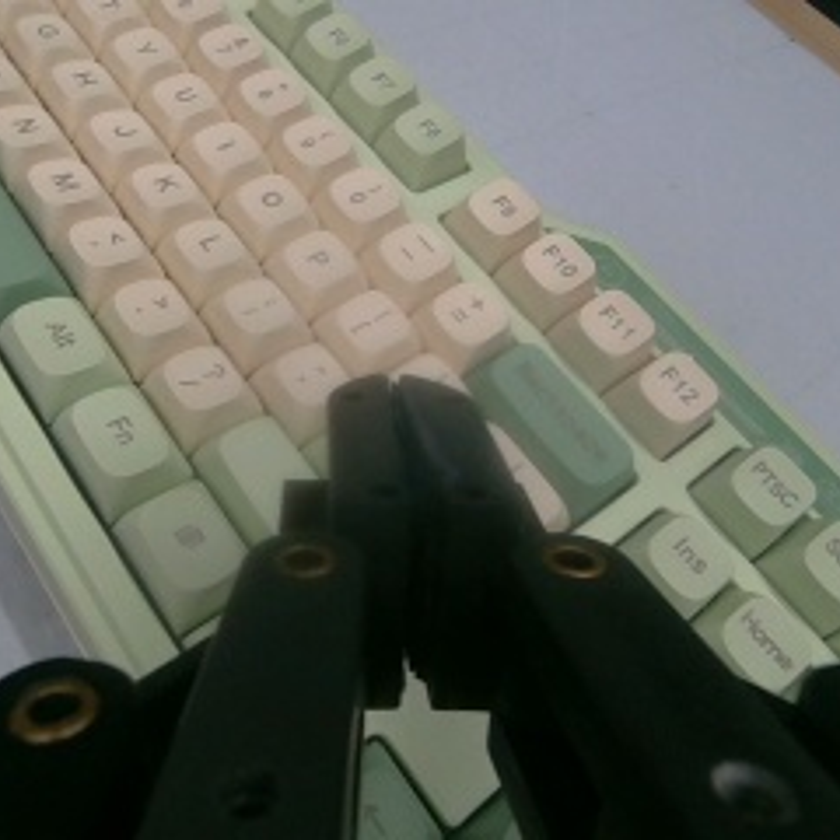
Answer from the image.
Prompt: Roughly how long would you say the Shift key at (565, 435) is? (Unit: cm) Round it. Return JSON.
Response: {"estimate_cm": 4}

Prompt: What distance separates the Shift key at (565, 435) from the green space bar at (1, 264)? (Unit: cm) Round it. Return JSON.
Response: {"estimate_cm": 12}

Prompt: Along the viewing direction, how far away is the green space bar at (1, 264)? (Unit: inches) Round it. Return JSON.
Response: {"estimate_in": 6}

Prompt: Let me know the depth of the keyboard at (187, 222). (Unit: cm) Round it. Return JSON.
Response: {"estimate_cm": 17}

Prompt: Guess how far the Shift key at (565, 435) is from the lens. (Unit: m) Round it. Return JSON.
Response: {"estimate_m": 0.15}

